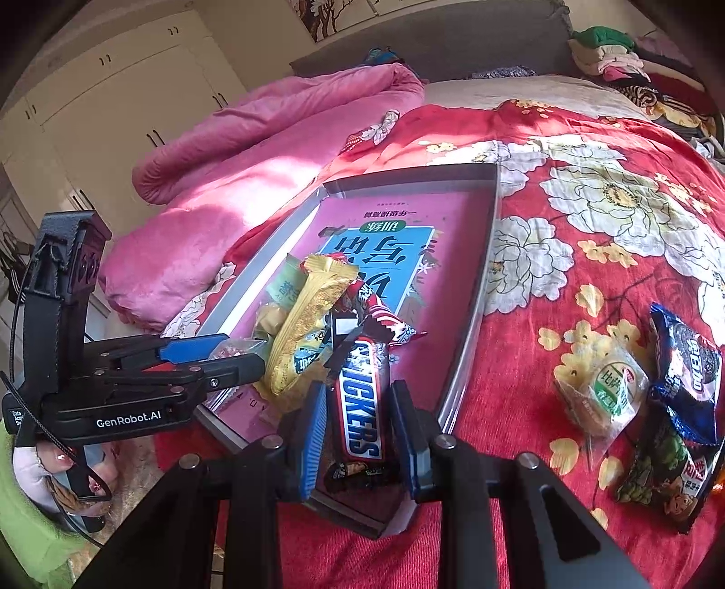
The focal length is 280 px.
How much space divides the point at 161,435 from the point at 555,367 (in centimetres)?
33.4

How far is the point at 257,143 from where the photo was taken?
58.9 centimetres

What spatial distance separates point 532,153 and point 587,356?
0.28 meters

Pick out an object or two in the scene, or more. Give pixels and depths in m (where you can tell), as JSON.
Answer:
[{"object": "tray", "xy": [471, 352]}, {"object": "red quilt", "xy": [566, 227], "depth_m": 0.171}]

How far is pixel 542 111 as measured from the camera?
0.33 m

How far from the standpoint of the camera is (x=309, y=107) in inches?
23.74

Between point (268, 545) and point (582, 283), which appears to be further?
point (582, 283)

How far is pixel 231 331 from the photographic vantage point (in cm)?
26.0

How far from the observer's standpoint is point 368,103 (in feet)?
1.96

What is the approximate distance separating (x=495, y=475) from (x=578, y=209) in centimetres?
23.9

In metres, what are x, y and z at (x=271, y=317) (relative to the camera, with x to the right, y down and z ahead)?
(-0.065, 0.000, 0.198)

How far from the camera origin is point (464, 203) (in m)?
0.24

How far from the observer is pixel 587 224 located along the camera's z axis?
0.532ft

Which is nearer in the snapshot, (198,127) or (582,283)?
(582,283)

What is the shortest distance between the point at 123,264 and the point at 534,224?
51.8cm

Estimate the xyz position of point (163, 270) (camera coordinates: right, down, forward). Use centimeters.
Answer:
(-28.3, -6.8, 32.6)

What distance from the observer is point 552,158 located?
0.23 m

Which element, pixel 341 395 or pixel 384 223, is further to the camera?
pixel 384 223
